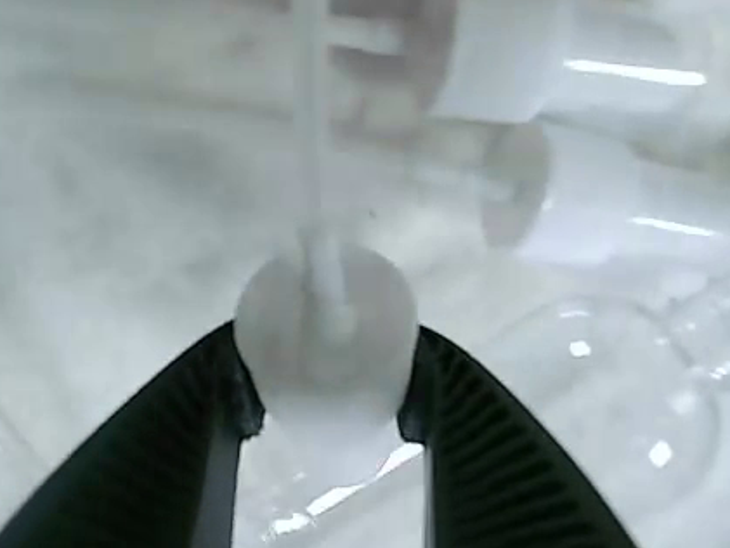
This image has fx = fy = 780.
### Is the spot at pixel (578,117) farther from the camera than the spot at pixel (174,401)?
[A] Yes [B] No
[A] Yes

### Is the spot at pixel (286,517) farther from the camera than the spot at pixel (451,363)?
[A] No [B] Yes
[B] Yes

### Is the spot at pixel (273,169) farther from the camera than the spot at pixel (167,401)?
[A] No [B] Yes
[B] Yes

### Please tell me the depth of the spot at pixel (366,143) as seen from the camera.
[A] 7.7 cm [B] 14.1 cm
[B] 14.1 cm

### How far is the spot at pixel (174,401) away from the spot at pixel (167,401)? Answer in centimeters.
0.1 cm

